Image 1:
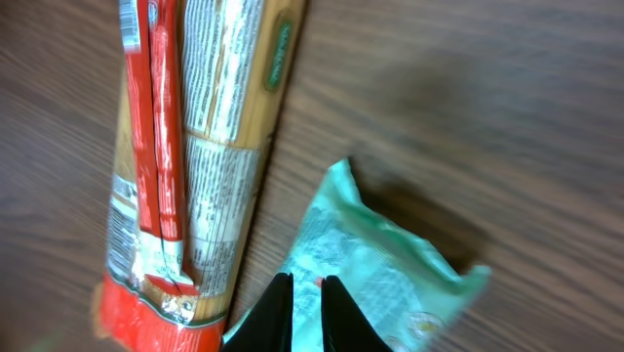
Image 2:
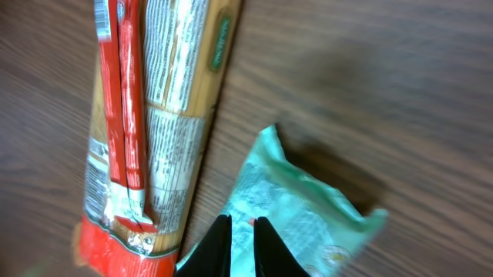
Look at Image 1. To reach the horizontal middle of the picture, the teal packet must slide left.
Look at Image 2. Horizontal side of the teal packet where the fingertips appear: left
